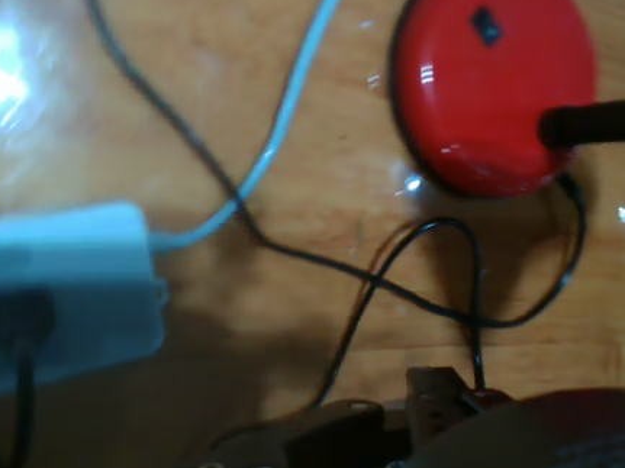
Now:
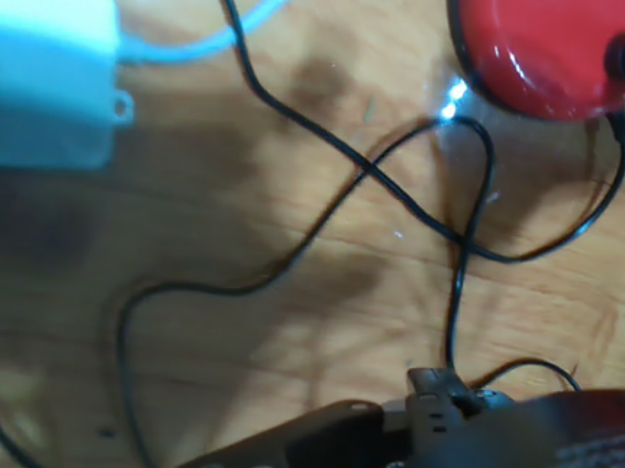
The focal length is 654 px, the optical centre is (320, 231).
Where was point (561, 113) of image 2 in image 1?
[517, 190]
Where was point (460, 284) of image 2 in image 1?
[479, 357]
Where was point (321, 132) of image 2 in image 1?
[326, 262]
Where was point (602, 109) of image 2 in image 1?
[549, 176]
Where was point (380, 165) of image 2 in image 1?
[385, 275]
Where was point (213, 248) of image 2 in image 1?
[261, 389]
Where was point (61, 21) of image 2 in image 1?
[103, 238]
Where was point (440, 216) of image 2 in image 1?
[445, 303]
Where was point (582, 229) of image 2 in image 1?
[565, 278]
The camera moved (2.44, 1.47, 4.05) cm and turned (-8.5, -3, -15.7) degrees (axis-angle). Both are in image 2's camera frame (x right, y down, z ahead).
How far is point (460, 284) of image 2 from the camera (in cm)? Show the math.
Match in image 1: (479, 357)
Lens distortion: small
Without the rotation = (479, 357) rotated by (8.5, 3, 15.7) degrees = (485, 303)
Disparity in x = 485 - 460 = 25 px
Pixels from centre = 485 - 320 = 165 px
Depth = (focal length * move right - pixels from centre * move ahead) / disparity = (654 * 2.44 - 165 * 4.05) / 25 = (1595.76 - 668.25) / 25 = 927.51 / 25 = 37.1 cm
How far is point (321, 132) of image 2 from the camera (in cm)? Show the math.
Match in image 1: (326, 262)
Lens distortion: small
Without the rotation = (326, 262) rotated by (8.5, 3, 15.7) degrees = (365, 171)
Disparity in x = 365 - 321 = 44 px
Pixels from centre = 365 - 320 = 45 px
Depth = (focal length * move right - pixels from centre * move ahead) / disparity = (654 * 2.44 - 45 * 4.05) / 44 = (1595.76 - 182.25) / 44 = 1413.51 / 44 = 32.1 cm
